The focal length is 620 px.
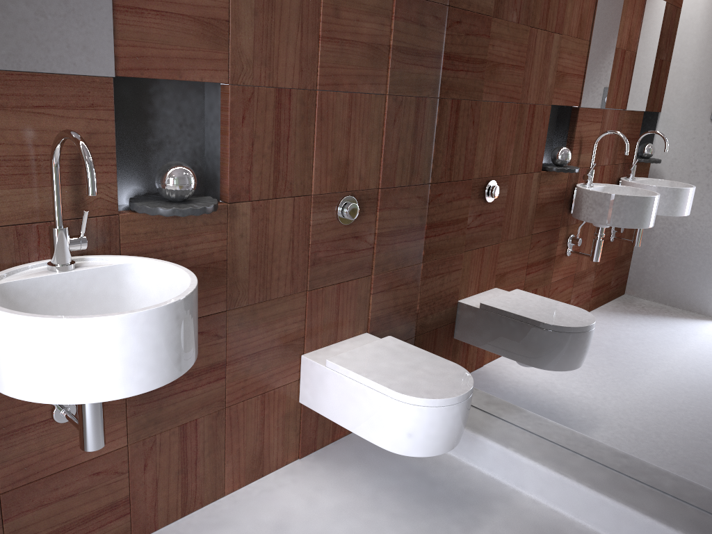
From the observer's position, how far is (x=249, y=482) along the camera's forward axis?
2.04m

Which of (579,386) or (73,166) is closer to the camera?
(73,166)

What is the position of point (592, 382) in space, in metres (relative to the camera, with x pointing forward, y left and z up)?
(2.05, -0.79, -0.38)

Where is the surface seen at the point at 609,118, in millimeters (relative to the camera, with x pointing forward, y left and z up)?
(1874, -770, 451)

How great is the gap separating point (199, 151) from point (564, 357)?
1.36m

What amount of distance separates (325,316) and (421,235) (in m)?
0.54

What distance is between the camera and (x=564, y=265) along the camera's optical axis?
6.72 feet

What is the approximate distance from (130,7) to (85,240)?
54 centimetres

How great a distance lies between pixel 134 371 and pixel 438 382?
1.01 m

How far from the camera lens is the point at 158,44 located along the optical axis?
1.46 metres

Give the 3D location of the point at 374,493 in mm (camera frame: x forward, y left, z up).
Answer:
(2048, -61, -752)

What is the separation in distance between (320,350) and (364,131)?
756 millimetres

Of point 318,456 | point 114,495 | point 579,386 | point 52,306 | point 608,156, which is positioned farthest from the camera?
point 318,456

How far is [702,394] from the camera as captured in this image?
182 centimetres

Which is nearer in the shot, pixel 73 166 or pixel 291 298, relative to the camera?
pixel 73 166

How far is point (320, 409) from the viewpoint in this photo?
2049 mm

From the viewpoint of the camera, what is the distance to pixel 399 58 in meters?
2.07

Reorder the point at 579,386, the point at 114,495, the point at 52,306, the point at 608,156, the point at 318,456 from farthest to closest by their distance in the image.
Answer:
1. the point at 318,456
2. the point at 579,386
3. the point at 608,156
4. the point at 114,495
5. the point at 52,306

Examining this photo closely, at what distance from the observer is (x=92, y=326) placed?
108cm

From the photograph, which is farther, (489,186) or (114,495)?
(489,186)

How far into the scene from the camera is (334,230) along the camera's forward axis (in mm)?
2046

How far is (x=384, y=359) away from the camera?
203 centimetres

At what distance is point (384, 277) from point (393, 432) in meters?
0.64
